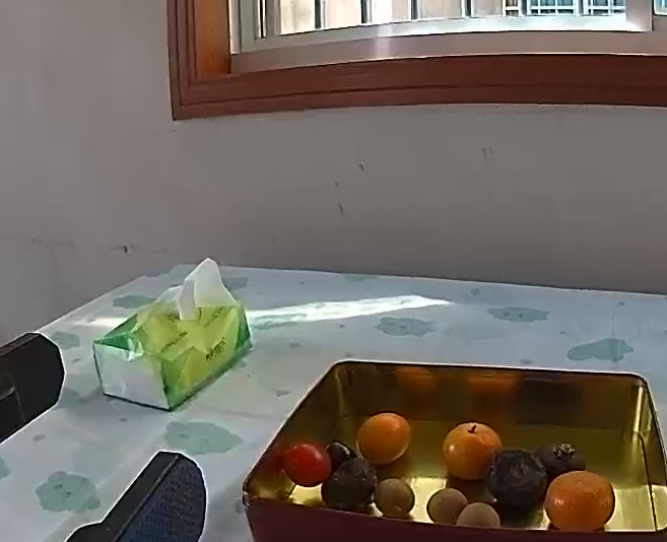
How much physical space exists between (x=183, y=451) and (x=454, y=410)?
8.40 inches

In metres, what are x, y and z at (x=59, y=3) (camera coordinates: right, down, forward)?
(-0.611, -0.554, 1.160)

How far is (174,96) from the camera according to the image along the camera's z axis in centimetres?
105.5

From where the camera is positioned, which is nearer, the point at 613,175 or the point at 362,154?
the point at 613,175

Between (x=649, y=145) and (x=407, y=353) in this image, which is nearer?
(x=407, y=353)

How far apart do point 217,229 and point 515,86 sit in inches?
22.45

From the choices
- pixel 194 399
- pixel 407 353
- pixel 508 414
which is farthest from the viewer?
pixel 407 353

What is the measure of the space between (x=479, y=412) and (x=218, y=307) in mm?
262

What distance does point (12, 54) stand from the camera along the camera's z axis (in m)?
1.280

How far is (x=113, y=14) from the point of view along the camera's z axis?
108.8 cm

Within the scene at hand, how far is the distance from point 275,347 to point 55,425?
0.781 feet

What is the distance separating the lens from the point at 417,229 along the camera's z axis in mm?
903

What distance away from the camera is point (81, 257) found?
1321 mm

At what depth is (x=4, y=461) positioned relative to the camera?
45.9 cm

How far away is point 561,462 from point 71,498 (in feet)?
1.136

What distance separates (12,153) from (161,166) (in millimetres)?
538

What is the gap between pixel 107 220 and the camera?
1.244m

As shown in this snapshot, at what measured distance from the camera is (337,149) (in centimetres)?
93.4

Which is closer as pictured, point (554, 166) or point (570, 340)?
point (570, 340)

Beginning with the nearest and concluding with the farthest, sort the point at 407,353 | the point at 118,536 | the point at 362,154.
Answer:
the point at 118,536 < the point at 407,353 < the point at 362,154

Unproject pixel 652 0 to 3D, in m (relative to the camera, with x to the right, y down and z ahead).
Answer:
(0.429, -0.388, 0.735)

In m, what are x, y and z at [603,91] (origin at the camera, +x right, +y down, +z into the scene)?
(0.334, -0.231, 0.715)

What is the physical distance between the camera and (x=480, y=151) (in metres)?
0.826
